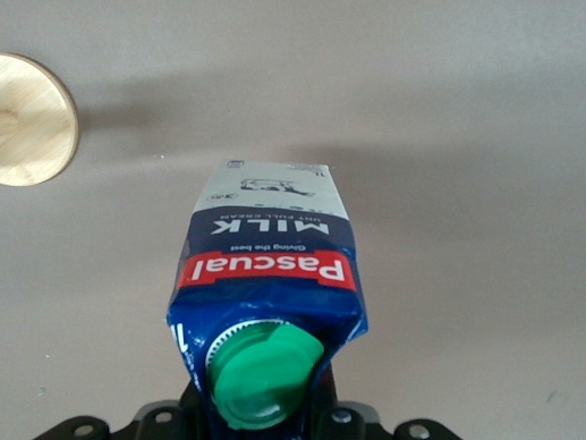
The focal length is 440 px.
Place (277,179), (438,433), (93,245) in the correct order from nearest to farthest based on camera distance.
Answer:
(438,433), (277,179), (93,245)

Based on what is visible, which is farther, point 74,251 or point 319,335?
point 74,251

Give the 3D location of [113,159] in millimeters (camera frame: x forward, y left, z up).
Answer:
(445, 181, 61)

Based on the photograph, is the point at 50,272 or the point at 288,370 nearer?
the point at 288,370

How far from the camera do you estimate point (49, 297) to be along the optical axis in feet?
1.583

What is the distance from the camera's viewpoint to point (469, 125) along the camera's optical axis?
0.448m

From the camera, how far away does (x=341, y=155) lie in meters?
0.451

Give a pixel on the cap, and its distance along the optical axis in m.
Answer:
(266, 380), 0.117 m

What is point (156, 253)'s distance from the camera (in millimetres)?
473

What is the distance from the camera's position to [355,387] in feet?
1.726

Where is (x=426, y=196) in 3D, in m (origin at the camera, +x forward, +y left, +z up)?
(0.466, -0.141, 0.024)

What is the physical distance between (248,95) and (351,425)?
370 mm

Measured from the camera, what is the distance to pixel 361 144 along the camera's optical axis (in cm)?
44.9

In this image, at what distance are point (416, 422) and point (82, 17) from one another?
1.460 feet

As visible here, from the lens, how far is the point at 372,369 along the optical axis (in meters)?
0.520

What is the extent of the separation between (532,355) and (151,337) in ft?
1.485

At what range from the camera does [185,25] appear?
414 millimetres

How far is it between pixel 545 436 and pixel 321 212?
574mm
